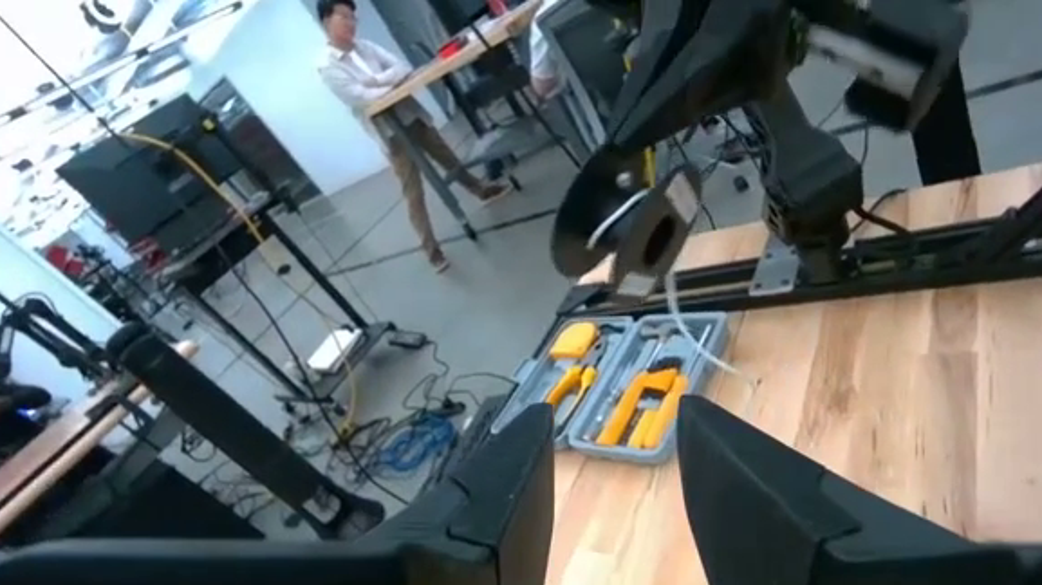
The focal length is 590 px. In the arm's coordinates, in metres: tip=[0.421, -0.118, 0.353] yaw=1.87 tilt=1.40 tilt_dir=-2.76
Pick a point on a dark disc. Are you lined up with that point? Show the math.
Dark disc: at (622, 228)
Where the gripper would land if lowered vertically: below the image
Offset right in the image ≈ 0.008 m
Offset up in the image ≈ 0.141 m
Image right, in the arm's axes = (cos(yaw), sin(yaw)) = (cos(1.87), sin(1.87)) = (-0.295, 0.956)
Image up, in the arm's axes = (-sin(yaw), cos(yaw)) = (-0.956, -0.295)
Move = offset right × image right + offset up × image up = 0.008 × (-0.295, 0.956) + 0.141 × (-0.956, -0.295) = (-0.137, -0.034) m
Target = tip + move = (0.421, -0.118) + (-0.137, -0.034) = (0.284, -0.152) m
Length of the move = √((-0.137)² + (-0.034)²) = 0.141 m
Lined up (within 0.02 m)? 0.141 ≥ 0.02, so no
